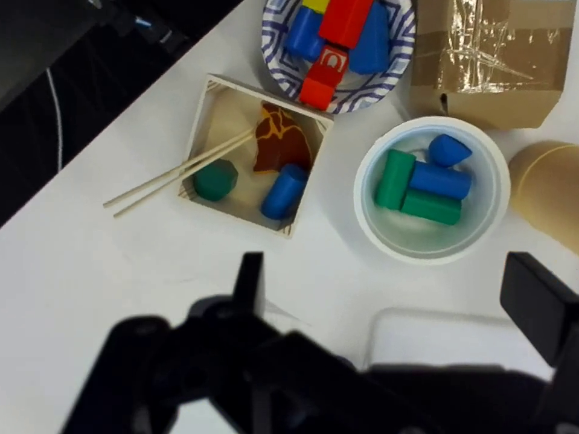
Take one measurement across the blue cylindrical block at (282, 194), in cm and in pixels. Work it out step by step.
True size ≈ 6.8 cm
Opposite edges: (269, 218), (299, 167)
Size in the image = √((299 − 269)² + (218 − 167)²) = 59 px
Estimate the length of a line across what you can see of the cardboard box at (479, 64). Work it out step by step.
True size ≈ 14.0 cm
Opposite edges: (414, 64), (567, 64)
Size in the image = 567 − 414 = 153 px
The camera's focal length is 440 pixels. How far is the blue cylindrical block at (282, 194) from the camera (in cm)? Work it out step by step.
Distance from the camera = focal length × true size / size in the image = 440 × 6.8 / 59 = 50.7 cm
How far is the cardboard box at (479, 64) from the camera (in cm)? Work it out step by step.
Distance from the camera = focal length × true size / size in the image = 440 × 14.0 / 153 = 40.3 cm
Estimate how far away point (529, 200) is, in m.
0.45
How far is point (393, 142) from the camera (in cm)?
46.1
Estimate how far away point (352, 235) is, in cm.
53.1
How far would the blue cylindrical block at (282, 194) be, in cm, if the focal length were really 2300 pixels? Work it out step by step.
Distance from the camera = focal length × true size / size in the image = 2300 × 6.8 / 59 = 265.1 cm
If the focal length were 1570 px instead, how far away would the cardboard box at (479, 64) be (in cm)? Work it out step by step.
Distance from the camera = focal length × true size / size in the image = 1570 × 14.0 / 153 = 143.7 cm
